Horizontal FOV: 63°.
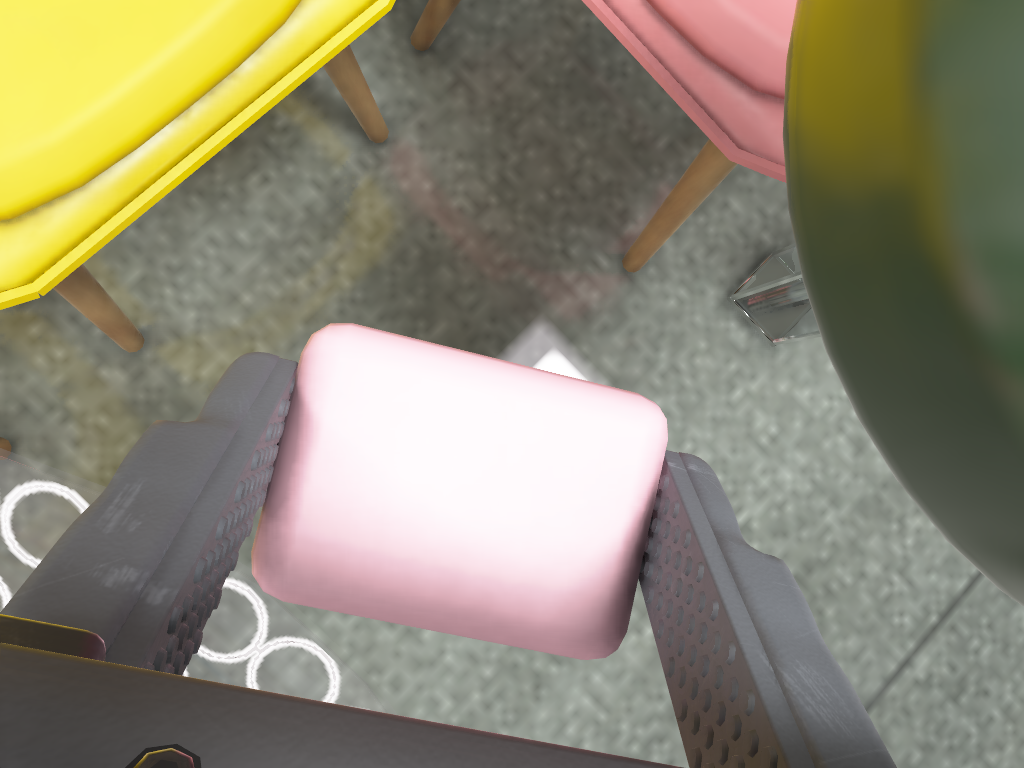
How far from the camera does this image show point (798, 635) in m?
0.110

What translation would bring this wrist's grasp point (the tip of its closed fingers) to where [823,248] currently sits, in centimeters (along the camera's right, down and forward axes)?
(7.4, -4.2, 2.6)

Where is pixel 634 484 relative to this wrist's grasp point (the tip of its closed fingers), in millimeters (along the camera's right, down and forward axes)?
(28, 5, -11)

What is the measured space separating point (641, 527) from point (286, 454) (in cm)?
6.1

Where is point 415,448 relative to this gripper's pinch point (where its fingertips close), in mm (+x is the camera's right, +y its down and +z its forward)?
(-8, -2, -16)

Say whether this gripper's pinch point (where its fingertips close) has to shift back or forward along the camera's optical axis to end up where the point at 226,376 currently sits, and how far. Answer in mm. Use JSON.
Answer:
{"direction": "back", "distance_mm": 21}

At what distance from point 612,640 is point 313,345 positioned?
0.071 metres

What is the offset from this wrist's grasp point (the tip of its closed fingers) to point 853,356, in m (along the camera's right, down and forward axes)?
(0.081, -0.018, 0.027)

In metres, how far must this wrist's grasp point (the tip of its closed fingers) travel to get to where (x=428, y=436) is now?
0.018

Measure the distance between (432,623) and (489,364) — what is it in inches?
1.74

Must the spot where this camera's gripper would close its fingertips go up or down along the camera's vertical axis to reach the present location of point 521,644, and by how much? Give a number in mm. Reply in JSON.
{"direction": "down", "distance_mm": 31}

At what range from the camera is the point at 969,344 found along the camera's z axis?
0.475ft

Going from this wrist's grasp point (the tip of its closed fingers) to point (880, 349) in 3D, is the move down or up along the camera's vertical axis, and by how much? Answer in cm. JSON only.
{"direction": "up", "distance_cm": 2.0}

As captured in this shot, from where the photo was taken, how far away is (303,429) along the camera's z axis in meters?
0.134

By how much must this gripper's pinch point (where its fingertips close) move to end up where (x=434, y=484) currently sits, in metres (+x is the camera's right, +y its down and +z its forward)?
(-0.005, 0.004, -0.016)

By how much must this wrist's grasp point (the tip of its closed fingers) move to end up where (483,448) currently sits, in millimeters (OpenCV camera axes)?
(3, -2, -15)

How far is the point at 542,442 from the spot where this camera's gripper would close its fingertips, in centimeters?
1.8

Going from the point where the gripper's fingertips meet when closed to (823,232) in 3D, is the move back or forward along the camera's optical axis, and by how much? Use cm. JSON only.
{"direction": "forward", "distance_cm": 2.5}

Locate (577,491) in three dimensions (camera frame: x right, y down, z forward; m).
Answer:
(0.011, 0.018, 0.140)

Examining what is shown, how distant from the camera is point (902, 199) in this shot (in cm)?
15.0
